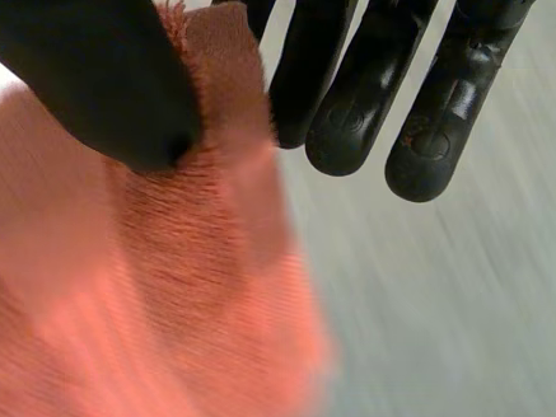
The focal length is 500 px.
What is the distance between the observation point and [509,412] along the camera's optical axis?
67.4 cm

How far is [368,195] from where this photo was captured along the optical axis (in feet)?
2.041

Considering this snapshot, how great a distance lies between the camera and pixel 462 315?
0.646 metres

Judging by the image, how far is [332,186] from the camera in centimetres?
62.8

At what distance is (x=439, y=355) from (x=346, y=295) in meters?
0.144

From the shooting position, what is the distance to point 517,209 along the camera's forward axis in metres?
0.592

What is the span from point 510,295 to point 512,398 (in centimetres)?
14.8

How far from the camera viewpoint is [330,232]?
64.7 cm

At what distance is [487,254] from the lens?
24.24 inches

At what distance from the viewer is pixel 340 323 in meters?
0.685

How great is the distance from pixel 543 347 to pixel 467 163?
0.257m

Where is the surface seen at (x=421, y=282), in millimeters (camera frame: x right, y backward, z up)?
(181, -644, -94)

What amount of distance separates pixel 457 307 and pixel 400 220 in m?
0.135

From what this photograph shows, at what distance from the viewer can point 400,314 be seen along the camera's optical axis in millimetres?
663

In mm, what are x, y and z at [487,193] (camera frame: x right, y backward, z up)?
(246, -593, 18)

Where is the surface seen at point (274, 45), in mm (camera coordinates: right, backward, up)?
(-5, -589, 195)

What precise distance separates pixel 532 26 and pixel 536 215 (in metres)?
0.213

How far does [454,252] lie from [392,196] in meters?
0.103
